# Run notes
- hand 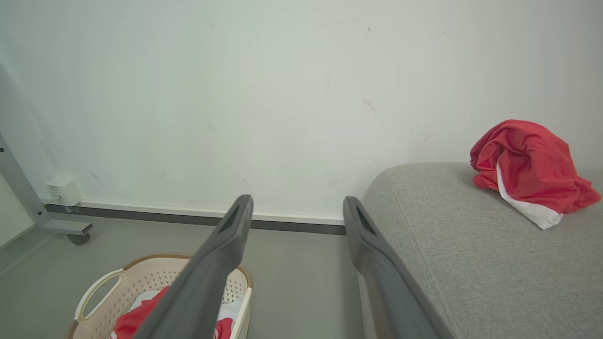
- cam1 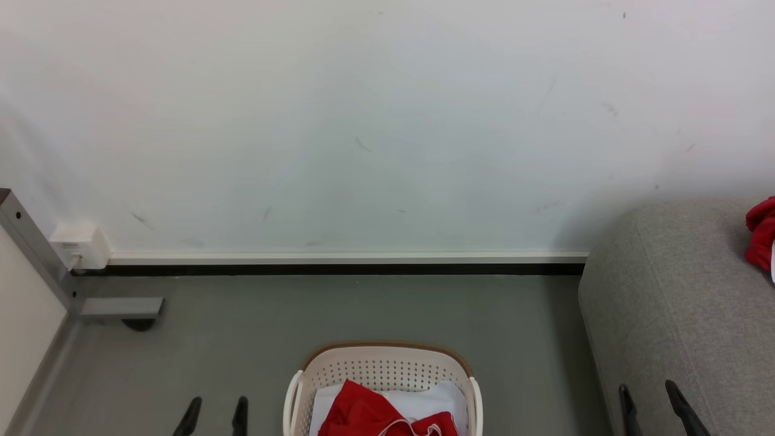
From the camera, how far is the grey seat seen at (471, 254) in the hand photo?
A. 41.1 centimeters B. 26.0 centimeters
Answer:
B
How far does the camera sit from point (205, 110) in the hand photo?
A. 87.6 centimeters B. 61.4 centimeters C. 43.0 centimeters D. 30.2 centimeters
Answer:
B
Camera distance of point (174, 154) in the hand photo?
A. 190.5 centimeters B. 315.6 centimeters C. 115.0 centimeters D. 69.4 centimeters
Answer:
D
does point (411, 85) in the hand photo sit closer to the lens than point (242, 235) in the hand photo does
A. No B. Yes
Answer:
A
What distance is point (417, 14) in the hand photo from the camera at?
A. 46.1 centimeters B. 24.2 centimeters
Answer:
A
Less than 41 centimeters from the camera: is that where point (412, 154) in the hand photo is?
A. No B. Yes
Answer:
A
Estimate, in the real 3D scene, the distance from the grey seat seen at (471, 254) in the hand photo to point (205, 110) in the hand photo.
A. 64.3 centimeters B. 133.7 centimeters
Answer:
A
